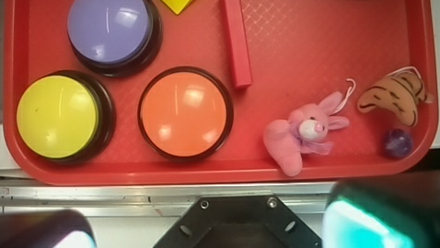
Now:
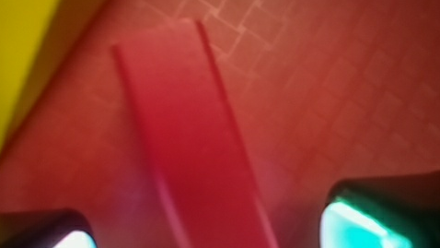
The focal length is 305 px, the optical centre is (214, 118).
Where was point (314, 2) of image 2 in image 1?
out of view
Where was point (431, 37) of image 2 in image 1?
[303, 5]
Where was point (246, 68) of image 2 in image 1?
[247, 3]
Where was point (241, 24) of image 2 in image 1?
out of view
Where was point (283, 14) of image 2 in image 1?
out of view
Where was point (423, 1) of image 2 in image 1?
out of view
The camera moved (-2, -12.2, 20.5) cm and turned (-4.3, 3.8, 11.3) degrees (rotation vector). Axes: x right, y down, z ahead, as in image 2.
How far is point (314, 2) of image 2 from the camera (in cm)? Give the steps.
Same point in image 1: out of view, so can't triangulate
Estimated depth ≈ 8.0 cm
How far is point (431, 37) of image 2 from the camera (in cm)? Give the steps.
Same point in image 1: (303, 5)
Lens distortion: too large to triangulate
Estimated depth ≈ 8.3 cm
